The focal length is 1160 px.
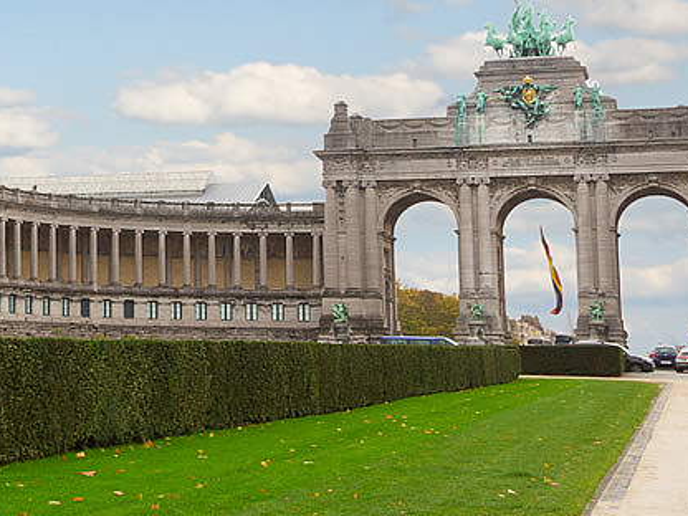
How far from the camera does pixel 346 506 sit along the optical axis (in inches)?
632

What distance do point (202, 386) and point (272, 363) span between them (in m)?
3.91

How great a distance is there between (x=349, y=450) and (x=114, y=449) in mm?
5014

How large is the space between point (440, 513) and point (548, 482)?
11.5 feet

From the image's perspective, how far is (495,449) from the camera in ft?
76.3

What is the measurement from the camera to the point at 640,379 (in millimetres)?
60324

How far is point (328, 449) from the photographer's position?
2365 centimetres

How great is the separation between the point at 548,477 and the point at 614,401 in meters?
21.0

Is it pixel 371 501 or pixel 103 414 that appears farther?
pixel 103 414

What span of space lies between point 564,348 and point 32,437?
47091 millimetres

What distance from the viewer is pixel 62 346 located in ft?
77.3

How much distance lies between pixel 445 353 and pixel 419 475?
28.5 metres

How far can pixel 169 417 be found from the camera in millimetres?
26660

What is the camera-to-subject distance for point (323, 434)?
27.3 m

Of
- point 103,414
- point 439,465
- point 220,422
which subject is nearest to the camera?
point 439,465

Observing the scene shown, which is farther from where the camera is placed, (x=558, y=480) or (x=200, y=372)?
(x=200, y=372)

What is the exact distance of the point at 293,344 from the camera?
33.4 meters

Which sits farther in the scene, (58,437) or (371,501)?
(58,437)

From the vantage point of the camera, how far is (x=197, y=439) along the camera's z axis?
87.2 ft

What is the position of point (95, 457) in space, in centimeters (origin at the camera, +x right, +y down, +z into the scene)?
(-488, 391, 2275)

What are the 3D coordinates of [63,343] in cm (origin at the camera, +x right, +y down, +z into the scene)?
(-571, 174, 2364)

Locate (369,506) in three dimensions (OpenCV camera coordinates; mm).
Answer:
(358, 3462, 16074)

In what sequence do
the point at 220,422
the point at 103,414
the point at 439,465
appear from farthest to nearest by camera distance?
the point at 220,422
the point at 103,414
the point at 439,465
